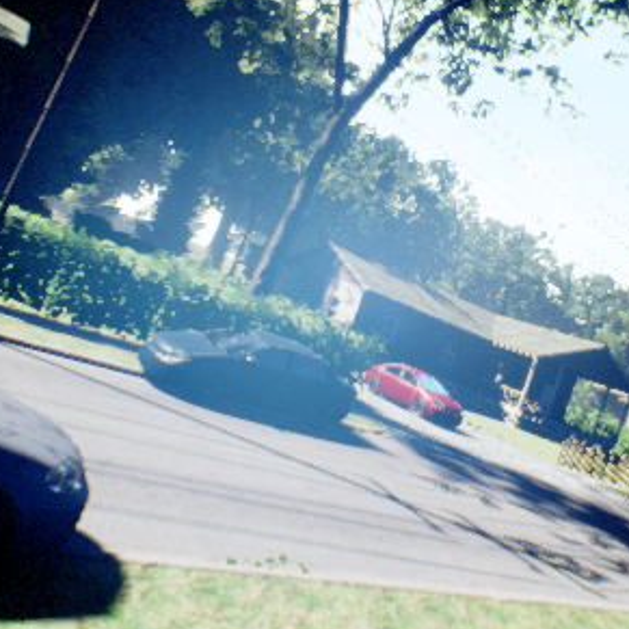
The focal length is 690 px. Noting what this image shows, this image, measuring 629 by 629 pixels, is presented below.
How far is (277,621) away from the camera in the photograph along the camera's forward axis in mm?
6333

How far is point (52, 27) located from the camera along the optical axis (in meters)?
50.7

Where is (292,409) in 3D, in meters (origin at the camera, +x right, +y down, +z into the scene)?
(-0.34, 2.10, 16.30)

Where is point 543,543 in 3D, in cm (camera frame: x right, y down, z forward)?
(447, 437, 1317)

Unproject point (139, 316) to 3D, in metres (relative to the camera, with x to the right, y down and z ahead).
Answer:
(-4.29, -0.04, 18.91)

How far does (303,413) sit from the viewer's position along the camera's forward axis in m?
16.6

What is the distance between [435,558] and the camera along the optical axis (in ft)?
32.7

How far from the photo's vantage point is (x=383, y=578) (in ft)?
28.1

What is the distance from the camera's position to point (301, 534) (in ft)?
29.8

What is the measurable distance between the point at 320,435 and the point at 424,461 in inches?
119

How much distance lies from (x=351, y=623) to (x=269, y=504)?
323 cm

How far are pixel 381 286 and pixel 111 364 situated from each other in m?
26.8

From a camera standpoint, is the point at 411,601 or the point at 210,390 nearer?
the point at 411,601

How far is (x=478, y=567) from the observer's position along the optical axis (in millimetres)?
10259

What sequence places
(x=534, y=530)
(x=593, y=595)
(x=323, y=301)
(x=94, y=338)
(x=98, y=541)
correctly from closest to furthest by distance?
(x=98, y=541), (x=593, y=595), (x=534, y=530), (x=94, y=338), (x=323, y=301)

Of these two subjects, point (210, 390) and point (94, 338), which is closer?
point (210, 390)

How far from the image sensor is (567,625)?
865cm

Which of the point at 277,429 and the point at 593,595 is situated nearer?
the point at 593,595

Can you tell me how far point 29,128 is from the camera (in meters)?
50.6

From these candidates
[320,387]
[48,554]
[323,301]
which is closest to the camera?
[48,554]

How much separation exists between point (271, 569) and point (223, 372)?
7957 millimetres

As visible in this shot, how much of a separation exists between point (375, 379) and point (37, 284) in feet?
49.6

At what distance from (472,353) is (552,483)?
75.8ft
